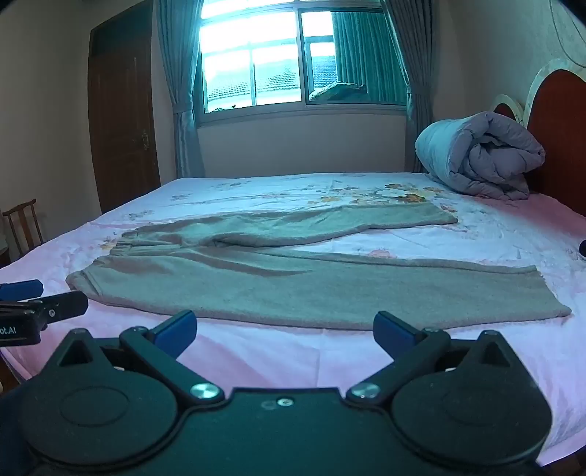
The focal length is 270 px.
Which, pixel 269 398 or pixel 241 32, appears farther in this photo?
pixel 241 32

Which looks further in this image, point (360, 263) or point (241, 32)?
point (241, 32)

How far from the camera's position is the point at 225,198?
0.98 m

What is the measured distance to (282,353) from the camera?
27.1cm

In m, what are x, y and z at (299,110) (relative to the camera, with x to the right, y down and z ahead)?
(0.075, -1.000, 1.753)

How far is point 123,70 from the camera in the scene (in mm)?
1688

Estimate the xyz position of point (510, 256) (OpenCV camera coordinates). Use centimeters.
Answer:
(44.4, 1.0, 41.2)

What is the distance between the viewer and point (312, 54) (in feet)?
5.72

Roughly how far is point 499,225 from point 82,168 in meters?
2.99

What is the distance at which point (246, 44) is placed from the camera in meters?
1.69

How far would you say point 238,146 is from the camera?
187.9 cm

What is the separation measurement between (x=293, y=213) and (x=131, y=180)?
2.04 m

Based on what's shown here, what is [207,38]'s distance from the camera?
167.9cm

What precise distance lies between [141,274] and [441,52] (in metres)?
2.25

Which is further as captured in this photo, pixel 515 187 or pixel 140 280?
pixel 515 187

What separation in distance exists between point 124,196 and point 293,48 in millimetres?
1922

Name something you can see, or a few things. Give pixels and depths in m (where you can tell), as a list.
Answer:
- brown door [121, 136]: 1.925 m
- wooden chair [24, 227]
- rolled lilac quilt [480, 154]: 0.785 m

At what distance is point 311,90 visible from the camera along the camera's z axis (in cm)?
179.7
